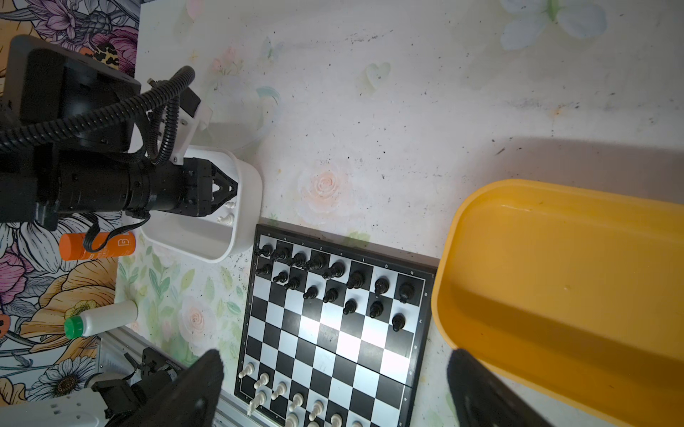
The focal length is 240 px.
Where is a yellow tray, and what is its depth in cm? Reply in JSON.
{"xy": [555, 277], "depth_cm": 24.9}
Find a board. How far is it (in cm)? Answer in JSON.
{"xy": [333, 336], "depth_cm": 33.9}
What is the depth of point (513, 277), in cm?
26.4
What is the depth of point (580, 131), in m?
0.244
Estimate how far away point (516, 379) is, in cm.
21.2
